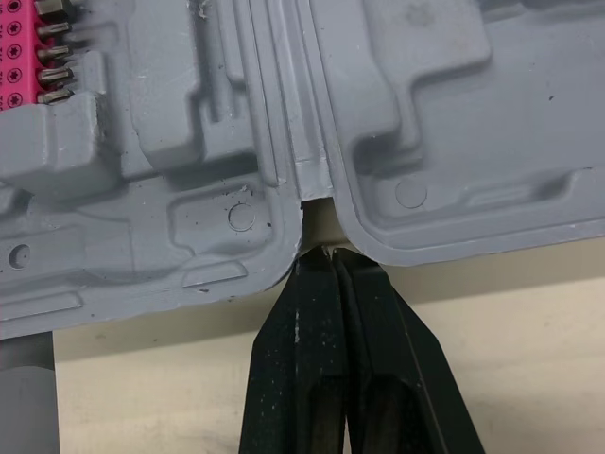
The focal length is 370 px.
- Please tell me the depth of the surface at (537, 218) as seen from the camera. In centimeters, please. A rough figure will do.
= 8
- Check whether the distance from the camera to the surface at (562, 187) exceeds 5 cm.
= Yes.
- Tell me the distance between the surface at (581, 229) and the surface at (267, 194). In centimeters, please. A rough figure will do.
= 7
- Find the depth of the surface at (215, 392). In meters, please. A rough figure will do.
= 0.10
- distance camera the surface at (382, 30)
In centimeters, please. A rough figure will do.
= 10
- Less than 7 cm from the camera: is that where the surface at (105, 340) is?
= No.
